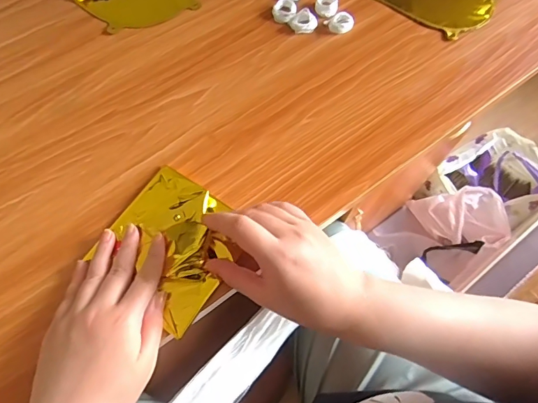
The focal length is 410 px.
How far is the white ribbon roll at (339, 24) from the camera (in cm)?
49.9
